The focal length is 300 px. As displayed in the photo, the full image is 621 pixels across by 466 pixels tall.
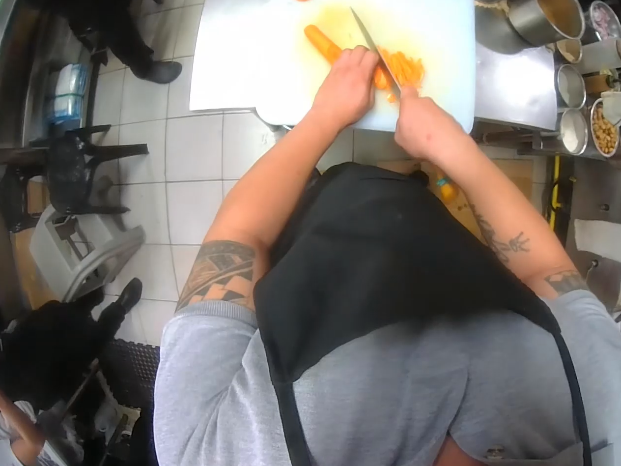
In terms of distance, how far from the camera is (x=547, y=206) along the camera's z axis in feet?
4.271

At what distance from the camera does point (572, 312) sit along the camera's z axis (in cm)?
20.1

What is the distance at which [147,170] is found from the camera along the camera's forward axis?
1291 millimetres

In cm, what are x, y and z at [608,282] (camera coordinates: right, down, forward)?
(123.8, 25.2, 79.9)

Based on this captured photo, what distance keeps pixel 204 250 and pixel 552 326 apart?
1.063 ft

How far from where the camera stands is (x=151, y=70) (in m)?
1.197

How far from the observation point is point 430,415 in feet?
0.473

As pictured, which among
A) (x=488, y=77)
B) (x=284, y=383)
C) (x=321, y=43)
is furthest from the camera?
(x=488, y=77)

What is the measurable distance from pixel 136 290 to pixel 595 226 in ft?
7.141

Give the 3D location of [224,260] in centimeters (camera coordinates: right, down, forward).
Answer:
(-8.3, 2.7, 28.3)

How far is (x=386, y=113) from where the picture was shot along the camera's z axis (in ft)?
1.546

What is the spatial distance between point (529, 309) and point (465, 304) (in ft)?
0.193

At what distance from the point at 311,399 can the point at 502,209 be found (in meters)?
0.298

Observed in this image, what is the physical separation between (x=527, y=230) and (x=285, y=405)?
32.8 centimetres

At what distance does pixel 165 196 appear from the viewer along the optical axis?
132.2 cm

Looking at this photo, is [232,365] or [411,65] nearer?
[232,365]

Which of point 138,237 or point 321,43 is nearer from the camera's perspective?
point 321,43

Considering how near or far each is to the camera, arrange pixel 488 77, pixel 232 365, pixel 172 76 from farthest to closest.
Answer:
pixel 172 76
pixel 488 77
pixel 232 365

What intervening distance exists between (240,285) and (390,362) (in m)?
0.149

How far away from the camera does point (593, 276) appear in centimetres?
91.1

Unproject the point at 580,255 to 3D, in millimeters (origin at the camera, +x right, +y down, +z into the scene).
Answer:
(1175, 129, 939)

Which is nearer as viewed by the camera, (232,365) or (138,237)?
(232,365)

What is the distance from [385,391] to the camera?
0.537 feet
